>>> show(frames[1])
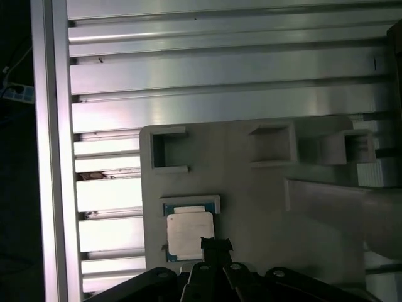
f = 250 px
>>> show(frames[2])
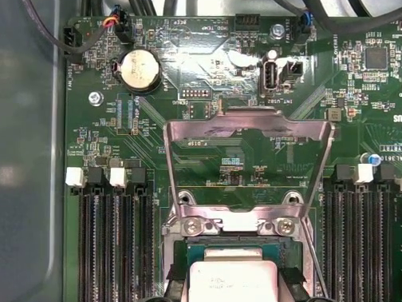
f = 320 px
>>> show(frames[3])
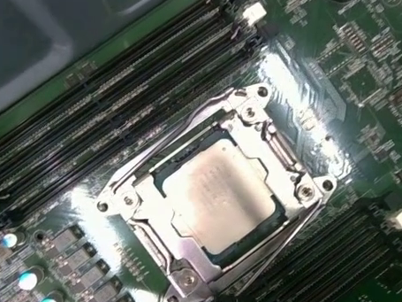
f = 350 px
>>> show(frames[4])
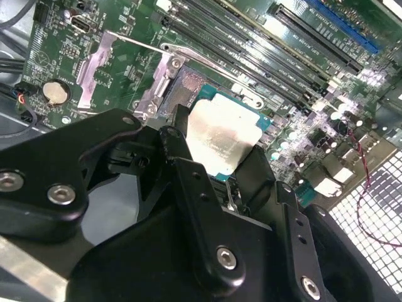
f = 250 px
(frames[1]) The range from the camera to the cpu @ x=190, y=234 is 22.9 cm.
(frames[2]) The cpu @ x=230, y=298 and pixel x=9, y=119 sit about 12.1 cm from each other.
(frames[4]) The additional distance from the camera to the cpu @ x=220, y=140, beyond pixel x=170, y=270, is 8.3 cm.
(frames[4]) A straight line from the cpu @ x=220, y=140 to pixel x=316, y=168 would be 16.0 cm long.
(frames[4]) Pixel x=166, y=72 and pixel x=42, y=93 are 11.5 cm apart.
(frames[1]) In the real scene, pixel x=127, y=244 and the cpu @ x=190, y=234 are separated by 6.9 cm, point to point.
